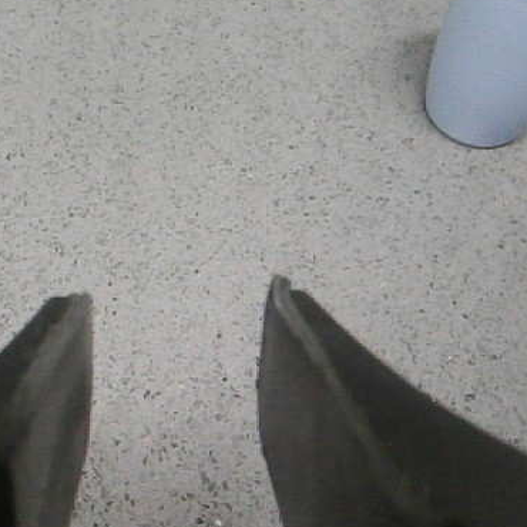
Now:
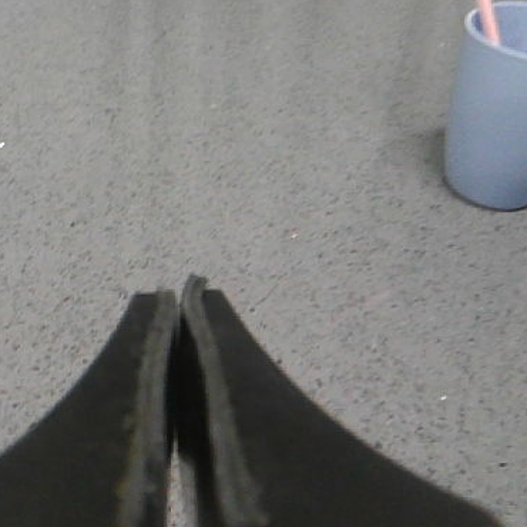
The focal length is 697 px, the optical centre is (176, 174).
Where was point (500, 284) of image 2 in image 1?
[462, 242]
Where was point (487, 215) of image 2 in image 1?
[462, 153]
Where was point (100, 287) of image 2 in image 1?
[35, 239]
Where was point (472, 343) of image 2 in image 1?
[421, 316]
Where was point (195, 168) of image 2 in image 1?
[150, 83]
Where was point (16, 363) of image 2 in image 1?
out of view
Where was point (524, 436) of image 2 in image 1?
hidden
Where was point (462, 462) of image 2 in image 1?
hidden
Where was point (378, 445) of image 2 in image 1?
hidden
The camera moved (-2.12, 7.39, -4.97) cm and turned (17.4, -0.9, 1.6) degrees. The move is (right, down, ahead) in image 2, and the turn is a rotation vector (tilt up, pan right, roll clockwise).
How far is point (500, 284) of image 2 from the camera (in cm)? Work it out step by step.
Match in image 1: (462, 242)
Lens distortion: small
Corrected for the turn = (462, 242) rotated by (-17.4, 0.9, -1.6) degrees = (503, 461)
Disparity in y = 461 - 284 = 177 px
Pixels from centre = 461 - 174 = 287 px
Depth = (focal length * move down - pixels from centre * move ahead) / disparity = (697 * 7.39 - 287 * (-4.97)) / 177 = (5150.83 - (-1426.39)) / 177 = 6577.22 / 177 = 37.2 cm
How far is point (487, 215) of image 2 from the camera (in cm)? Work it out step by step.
Match in image 1: (462, 153)
Lens distortion: small
Corrected for the turn = (462, 153) rotated by (-17.4, 0.9, -1.6) degrees = (488, 361)
Disparity in y = 361 - 215 = 146 px
Pixels from centre = 361 - 174 = 187 px
Depth = (focal length * move down - pixels from centre * move ahead) / disparity = (697 * 7.39 - 187 * (-4.97)) / 146 = (5150.83 - (-929.39)) / 146 = 6080.22 / 146 = 41.6 cm
